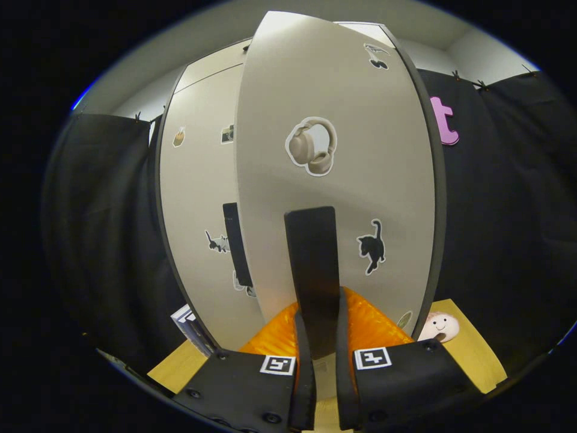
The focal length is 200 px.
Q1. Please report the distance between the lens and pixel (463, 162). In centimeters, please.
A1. 47.6cm

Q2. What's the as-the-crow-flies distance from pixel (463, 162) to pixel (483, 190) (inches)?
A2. 6.5in

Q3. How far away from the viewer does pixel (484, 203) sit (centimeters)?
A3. 47.0cm

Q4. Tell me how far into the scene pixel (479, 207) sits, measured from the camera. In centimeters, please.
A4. 47.9cm

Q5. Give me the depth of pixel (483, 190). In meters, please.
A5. 0.464m

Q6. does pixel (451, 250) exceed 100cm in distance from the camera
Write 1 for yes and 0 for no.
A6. 0

